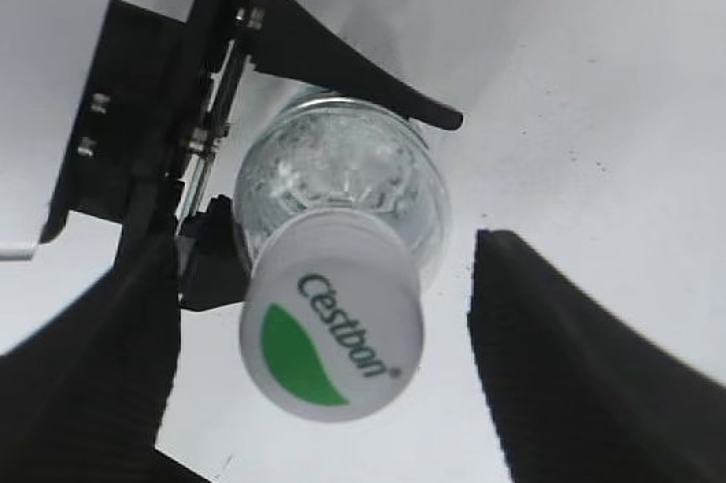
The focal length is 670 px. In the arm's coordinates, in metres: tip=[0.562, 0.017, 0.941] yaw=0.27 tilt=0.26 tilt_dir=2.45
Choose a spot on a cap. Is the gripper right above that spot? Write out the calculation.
Cap: at (332, 334)
Where the gripper would land: (326, 285)
Gap right in the image ≈ 0.002 m
Gap up in the image ≈ -0.007 m
Image right, in the arm's axes = (cos(yaw), sin(yaw)) = (cos(0.27), sin(0.27)) = (0.964, 0.267)
Image up, in the arm's axes = (-sin(yaw), cos(yaw)) = (-0.267, 0.964)
Move = gap right × image right + gap up × image up = 0.002 × (0.964, 0.267) + (-0.007) × (-0.267, 0.964) = (0.004, -0.006) m
New position = tip + move = (0.562, 0.017) + (0.004, -0.006) = (0.566, 0.011) m
Distance to move = √(0.004² + (-0.006)²) = 0.007 m
Lined up (within 0.02 m)? 0.007 < 0.02, so yes
